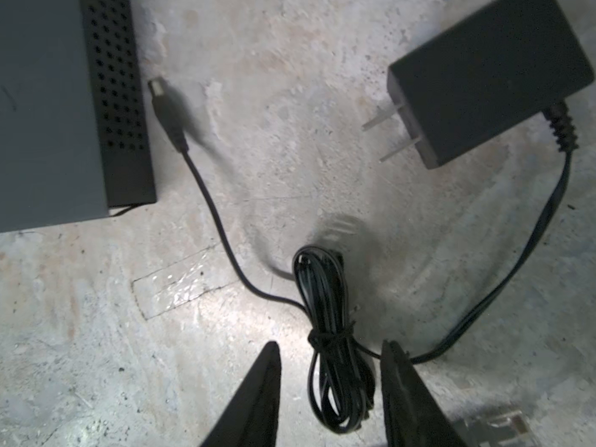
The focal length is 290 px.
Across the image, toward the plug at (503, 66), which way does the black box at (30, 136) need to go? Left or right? right
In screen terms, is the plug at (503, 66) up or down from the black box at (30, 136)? up
